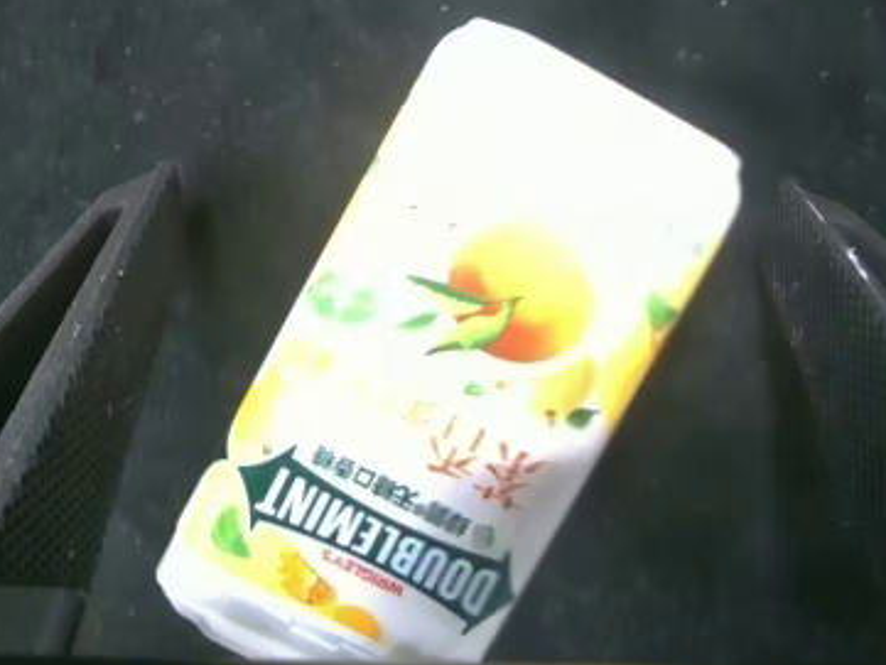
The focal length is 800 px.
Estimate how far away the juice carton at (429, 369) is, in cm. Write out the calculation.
Physical span ≈ 4.0 cm
Endpoints: (299, 297), (595, 462)
Span in the image = √((595 - 299)² + (462 - 297)²) = 339 px
Depth = focal length · physical span / span in the image = 800 · 4.0 / 339 = 9.4 cm
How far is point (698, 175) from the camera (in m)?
0.092
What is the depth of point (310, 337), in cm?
9.4
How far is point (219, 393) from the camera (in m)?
0.132
